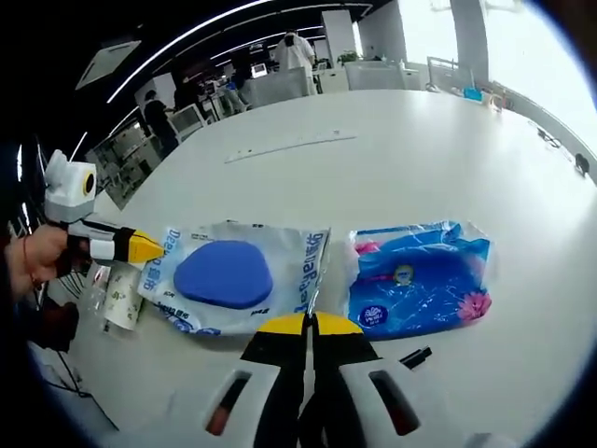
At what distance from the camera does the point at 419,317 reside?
0.407 feet

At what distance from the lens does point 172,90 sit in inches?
103.26

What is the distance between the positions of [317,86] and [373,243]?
2919 mm

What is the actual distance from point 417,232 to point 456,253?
0.052 metres

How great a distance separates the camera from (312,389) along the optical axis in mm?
111

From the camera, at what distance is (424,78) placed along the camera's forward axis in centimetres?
190.6

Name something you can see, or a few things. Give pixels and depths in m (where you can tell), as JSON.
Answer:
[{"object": "black cable", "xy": [415, 357]}, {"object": "small plastic bottle", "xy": [98, 295]}, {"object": "blue oval lid", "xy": [227, 275], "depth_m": 0.167}, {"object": "white power strip", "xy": [290, 144], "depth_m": 0.392}, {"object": "blue tissue pack", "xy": [417, 287], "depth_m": 0.139}]

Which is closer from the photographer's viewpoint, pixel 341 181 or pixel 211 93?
pixel 341 181

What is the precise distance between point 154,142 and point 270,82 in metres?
3.172

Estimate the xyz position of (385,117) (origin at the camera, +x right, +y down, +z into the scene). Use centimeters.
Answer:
(20.7, -29.1, 43.0)

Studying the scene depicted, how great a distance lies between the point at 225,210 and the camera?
28.0 centimetres

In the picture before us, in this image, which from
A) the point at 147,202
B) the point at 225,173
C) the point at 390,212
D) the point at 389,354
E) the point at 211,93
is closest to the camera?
the point at 389,354

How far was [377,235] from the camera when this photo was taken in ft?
0.628

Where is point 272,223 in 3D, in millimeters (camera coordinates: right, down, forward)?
(-42, -5, 239)

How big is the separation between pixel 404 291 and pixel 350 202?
0.131 metres

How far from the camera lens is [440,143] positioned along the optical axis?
30.5 cm

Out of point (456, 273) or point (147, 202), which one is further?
point (147, 202)

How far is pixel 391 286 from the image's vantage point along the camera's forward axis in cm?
14.6
